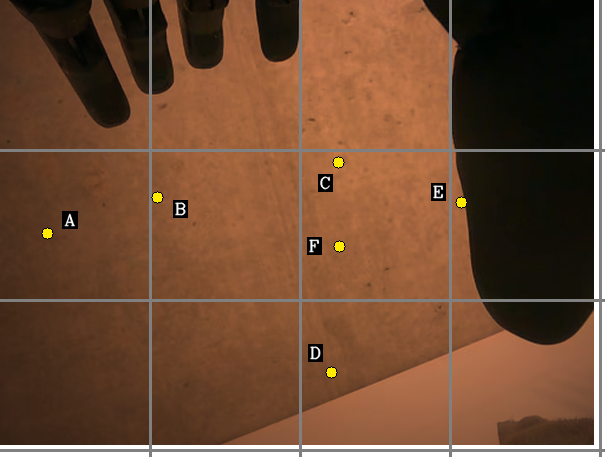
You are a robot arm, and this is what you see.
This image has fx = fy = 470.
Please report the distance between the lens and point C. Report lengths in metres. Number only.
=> 0.727
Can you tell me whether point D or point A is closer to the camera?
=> point A
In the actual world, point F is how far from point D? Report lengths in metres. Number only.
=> 0.198
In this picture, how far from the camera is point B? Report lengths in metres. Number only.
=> 0.649
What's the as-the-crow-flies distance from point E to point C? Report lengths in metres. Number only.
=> 0.234
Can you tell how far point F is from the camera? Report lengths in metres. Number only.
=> 0.725
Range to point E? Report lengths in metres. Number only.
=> 0.793
